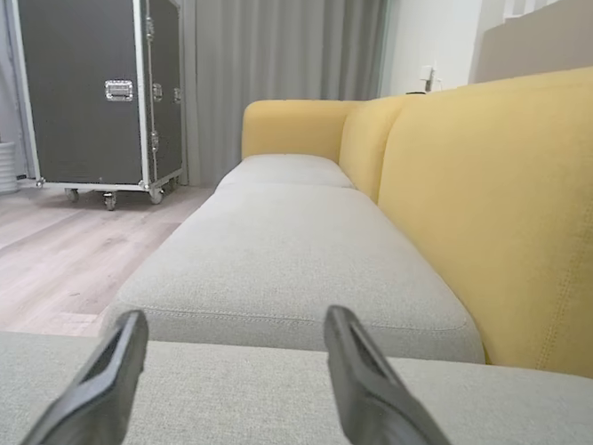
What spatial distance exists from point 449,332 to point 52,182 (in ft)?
8.567

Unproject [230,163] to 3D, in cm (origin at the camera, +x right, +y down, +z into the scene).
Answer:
(-54.3, -47.8, 365.5)

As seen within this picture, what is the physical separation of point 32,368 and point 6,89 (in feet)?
11.977

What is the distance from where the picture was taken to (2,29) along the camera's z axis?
3.148 meters

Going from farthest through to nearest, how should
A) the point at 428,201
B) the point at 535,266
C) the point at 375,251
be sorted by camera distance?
the point at 428,201
the point at 375,251
the point at 535,266

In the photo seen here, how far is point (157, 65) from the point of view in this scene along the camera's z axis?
107.50 inches

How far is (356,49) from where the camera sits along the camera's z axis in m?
3.510

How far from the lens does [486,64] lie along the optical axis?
5.460ft

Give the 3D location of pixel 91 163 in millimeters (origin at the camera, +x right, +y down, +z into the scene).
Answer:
(-1218, -359, 2539)

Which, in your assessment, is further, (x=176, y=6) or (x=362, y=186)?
(x=176, y=6)

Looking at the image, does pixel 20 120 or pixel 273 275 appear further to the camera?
pixel 20 120

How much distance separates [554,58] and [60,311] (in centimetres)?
152.0

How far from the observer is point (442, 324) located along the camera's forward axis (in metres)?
0.622

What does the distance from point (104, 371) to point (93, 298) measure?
1451mm

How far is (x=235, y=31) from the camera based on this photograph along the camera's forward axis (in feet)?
11.365

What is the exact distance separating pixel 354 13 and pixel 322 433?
11.743 ft

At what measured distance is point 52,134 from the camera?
2492mm

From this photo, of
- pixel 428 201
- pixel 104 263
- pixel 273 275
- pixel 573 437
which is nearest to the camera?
pixel 573 437

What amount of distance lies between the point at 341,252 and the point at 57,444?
2.476 feet

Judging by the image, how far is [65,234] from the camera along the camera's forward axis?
2.052m

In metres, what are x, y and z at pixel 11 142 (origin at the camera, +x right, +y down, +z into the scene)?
(-2.034, -0.587, 2.977)

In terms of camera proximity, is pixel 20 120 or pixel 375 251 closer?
pixel 375 251

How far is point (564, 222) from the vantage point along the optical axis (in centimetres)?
56.2
